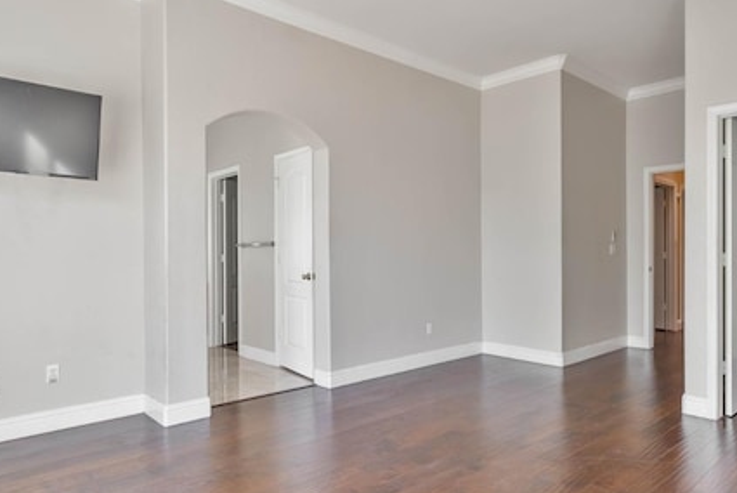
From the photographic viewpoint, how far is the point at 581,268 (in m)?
5.71

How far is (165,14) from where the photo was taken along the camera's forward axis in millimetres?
3799

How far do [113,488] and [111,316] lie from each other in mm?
1452

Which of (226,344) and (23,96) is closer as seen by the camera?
(23,96)

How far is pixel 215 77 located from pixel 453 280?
304 centimetres

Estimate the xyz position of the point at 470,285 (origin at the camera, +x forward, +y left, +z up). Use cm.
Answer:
(595, -112, -43)

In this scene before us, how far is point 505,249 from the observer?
19.3ft

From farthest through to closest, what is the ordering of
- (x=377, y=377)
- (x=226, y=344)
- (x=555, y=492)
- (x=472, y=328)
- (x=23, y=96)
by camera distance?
(x=226, y=344), (x=472, y=328), (x=377, y=377), (x=23, y=96), (x=555, y=492)

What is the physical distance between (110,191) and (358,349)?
2329mm

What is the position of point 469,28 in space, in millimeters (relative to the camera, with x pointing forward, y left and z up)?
(4746, -866, 1841)

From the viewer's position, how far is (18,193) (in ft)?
11.9

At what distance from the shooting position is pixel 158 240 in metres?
3.86

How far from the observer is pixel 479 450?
315 cm

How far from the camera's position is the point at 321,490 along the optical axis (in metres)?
2.69

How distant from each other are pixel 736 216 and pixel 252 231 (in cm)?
460

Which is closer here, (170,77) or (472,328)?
(170,77)

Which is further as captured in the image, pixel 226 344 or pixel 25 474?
pixel 226 344

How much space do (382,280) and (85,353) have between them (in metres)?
2.44

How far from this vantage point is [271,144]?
5.84 meters

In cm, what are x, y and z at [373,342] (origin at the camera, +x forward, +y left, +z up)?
(503, -6, -89)

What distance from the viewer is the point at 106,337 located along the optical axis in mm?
3931

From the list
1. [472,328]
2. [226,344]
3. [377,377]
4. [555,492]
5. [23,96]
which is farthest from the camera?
[226,344]

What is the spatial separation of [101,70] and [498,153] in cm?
380
